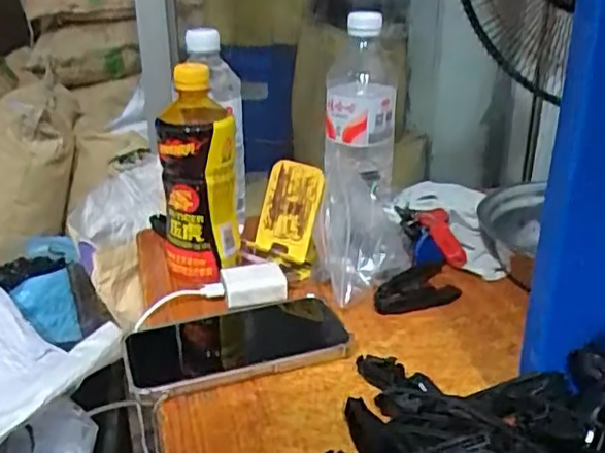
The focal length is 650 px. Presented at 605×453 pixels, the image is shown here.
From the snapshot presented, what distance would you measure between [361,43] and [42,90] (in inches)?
45.23

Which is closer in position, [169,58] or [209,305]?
[209,305]

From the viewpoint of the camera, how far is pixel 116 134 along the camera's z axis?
4.508ft

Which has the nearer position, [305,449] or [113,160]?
[305,449]

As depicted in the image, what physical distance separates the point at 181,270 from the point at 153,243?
115 mm

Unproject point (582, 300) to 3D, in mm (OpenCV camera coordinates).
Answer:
(170, 45, 399)

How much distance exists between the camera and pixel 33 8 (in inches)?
73.28

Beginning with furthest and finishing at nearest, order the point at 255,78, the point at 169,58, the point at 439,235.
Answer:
the point at 255,78 > the point at 169,58 > the point at 439,235

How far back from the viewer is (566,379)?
0.397 meters

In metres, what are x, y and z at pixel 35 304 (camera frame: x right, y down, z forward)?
(-0.413, 0.121, 1.000)

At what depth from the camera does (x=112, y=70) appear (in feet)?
6.066

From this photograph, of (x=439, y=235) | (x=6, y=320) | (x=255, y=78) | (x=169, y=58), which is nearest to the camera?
(x=439, y=235)

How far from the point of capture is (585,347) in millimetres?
408

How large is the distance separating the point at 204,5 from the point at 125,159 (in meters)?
0.673

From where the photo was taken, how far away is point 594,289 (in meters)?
0.400

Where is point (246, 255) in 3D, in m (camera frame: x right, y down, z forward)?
(-0.053, 0.028, 0.622)

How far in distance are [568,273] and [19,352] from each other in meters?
0.756

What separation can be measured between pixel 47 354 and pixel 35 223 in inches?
22.12

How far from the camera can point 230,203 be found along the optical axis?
598 mm

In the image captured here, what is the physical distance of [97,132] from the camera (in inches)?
54.33

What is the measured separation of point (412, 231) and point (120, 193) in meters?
0.510

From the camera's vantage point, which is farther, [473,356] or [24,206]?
[24,206]

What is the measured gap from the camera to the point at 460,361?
49.7cm
